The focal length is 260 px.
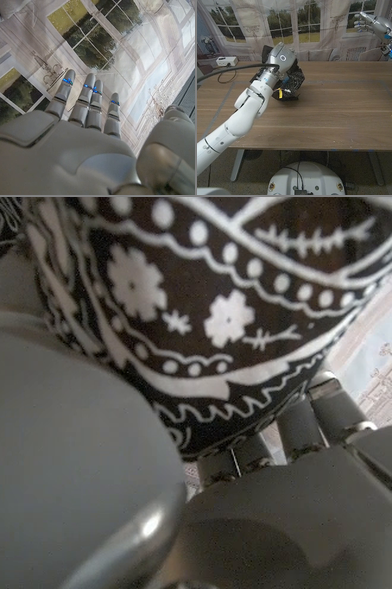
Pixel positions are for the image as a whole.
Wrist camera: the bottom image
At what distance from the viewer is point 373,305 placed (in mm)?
468

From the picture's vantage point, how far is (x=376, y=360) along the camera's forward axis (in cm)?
53.9

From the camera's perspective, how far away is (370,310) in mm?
474

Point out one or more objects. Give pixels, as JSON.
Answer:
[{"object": "black paisley cloth", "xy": [197, 299]}]

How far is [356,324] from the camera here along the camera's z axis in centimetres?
49.3
